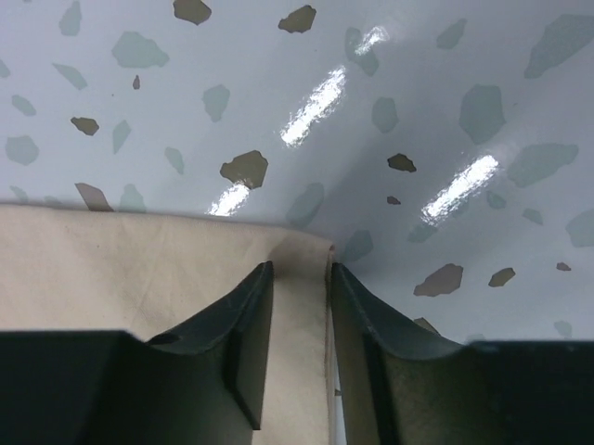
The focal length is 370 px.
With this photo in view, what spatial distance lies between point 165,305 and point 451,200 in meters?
0.137

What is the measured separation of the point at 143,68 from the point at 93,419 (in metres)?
0.139

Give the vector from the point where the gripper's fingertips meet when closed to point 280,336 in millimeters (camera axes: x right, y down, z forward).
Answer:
(-10, 32, 20)

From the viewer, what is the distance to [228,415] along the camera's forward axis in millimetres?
63

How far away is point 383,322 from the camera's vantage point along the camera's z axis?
3.37 inches

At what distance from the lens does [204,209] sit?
0.154 metres

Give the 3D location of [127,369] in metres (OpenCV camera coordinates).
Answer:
(-0.017, 0.014, 0.035)

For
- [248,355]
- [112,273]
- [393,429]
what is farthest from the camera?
[112,273]

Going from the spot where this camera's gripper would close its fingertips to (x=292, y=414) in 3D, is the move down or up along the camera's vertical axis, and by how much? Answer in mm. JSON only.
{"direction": "down", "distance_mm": 78}

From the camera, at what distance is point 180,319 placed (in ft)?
0.584

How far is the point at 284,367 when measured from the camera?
0.176m

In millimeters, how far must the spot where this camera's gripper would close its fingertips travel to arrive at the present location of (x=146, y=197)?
74

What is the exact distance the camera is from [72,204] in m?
0.166

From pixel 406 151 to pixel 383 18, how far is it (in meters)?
0.044

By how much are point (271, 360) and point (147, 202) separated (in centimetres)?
9.3

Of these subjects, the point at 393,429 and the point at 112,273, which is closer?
the point at 393,429

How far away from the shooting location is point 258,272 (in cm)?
13.2

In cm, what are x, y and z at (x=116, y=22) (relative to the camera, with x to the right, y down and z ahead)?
(-6.9, -7.6, 13.3)

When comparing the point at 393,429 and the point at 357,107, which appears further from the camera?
the point at 357,107

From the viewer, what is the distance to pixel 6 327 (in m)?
0.205

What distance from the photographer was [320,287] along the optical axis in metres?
0.156

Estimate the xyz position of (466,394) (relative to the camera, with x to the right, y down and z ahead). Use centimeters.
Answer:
(1.5, 1.6, 3.5)

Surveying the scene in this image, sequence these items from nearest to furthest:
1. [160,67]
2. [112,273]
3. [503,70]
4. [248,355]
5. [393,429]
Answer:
[393,429] < [248,355] < [503,70] < [160,67] < [112,273]

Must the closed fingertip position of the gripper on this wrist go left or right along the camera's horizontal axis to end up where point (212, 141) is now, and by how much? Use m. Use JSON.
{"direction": "left", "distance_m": 0.035}

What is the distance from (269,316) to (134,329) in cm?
9.4

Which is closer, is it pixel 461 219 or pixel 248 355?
pixel 248 355

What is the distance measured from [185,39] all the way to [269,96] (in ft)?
0.120
